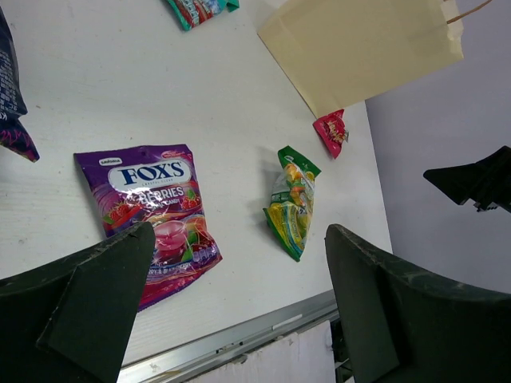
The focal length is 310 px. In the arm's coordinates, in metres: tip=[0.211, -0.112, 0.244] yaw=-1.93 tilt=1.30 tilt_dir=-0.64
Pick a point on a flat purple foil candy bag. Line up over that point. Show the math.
Flat purple foil candy bag: at (156, 211)
Spot straight below the gripper: (80, 261)
Offset right in the picture ≈ 0.057 m
Offset up in the picture ≈ 0.053 m
Picture right, in the arm's axes = (cos(yaw), sin(yaw)) = (cos(-1.93), sin(-1.93)) = (-0.352, -0.936)
Picture up, in the arm's axes = (-sin(yaw), cos(yaw)) = (0.936, -0.352)
Move = offset right × picture right + offset up × picture up = 0.057 × (-0.352, -0.936) + 0.053 × (0.936, -0.352) = (0.030, -0.072) m
Target = tip + move = (0.211, -0.112) + (0.030, -0.072) = (0.241, -0.184) m
Distance to move = √(0.030² + (-0.072)²) = 0.078 m
Lined up before the move (within 0.02 m)? 0.078 ≥ 0.02, so no
